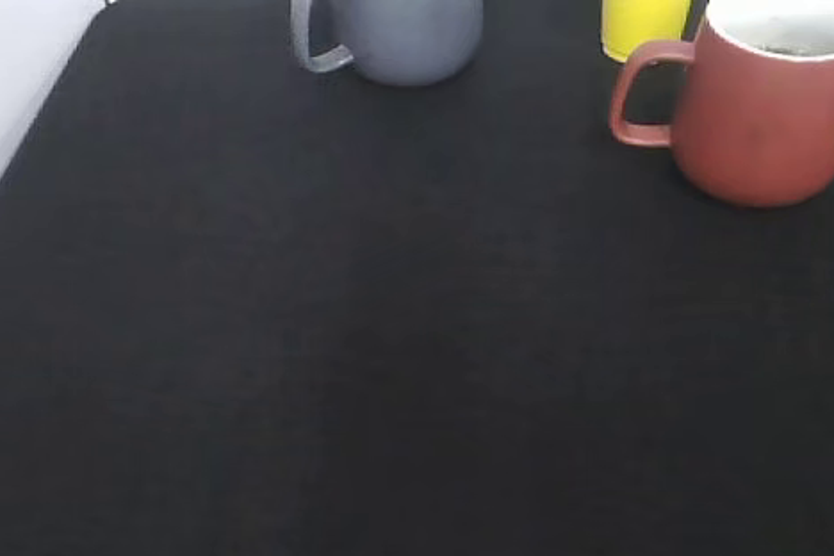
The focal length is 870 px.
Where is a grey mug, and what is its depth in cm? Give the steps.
Location: (403, 32)
Endpoints: (294, 42), (478, 42)
Size in the image = 478 - 294 = 184 px
Actual size: about 11.0 cm
Distance from the camera = focal length * actual size / size in the image = 870 * 11.0 / 184 = 52.0 cm
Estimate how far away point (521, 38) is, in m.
0.558
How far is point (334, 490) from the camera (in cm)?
33.2
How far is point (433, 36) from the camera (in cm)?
50.2
